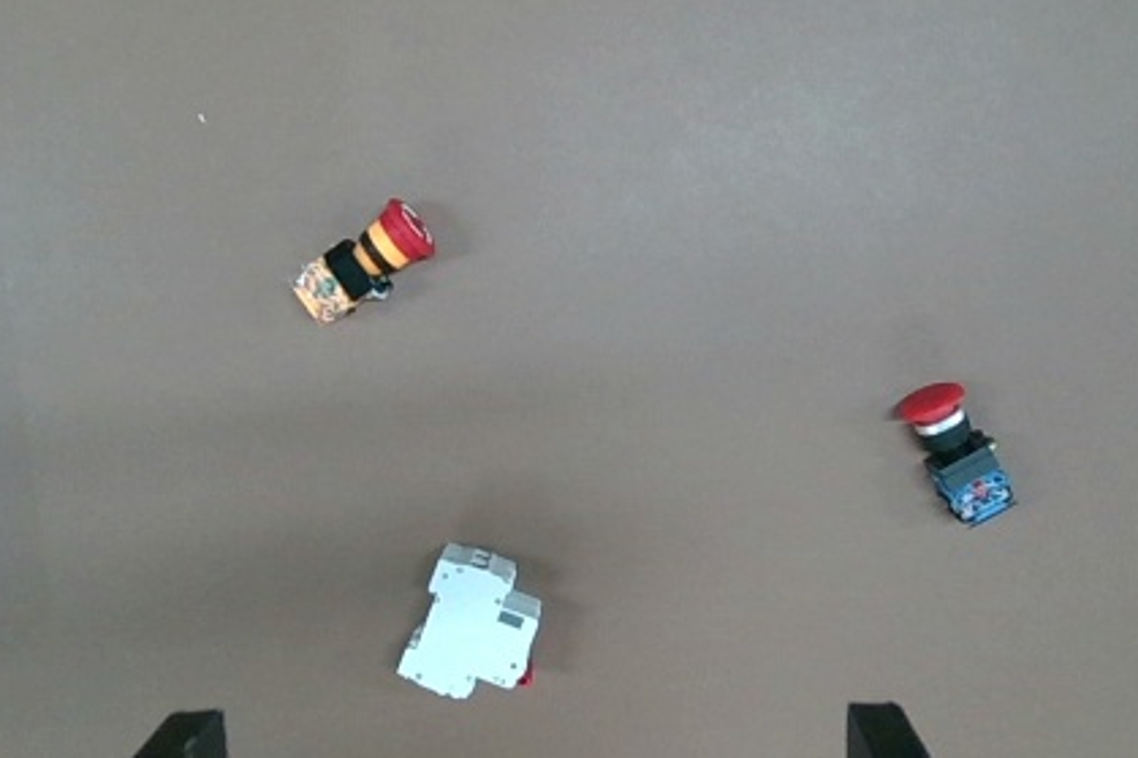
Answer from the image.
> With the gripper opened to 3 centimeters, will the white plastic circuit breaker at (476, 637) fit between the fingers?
No.
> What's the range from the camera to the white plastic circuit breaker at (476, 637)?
Its depth is about 59.8 centimeters.
